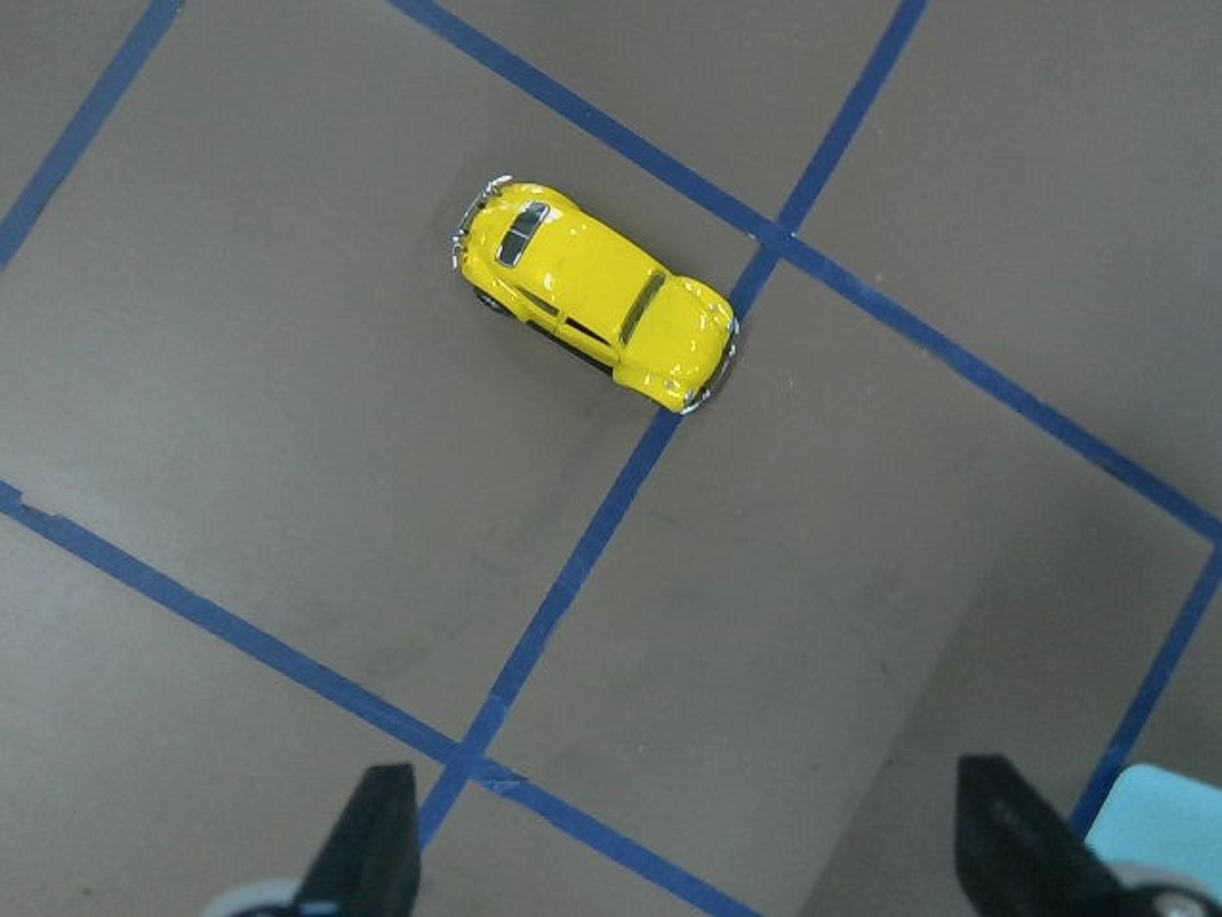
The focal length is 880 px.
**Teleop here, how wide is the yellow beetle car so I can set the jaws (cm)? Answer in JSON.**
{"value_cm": 4.6}

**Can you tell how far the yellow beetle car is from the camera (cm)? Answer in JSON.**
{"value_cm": 31.2}

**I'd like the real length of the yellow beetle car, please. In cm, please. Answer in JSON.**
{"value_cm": 11.6}

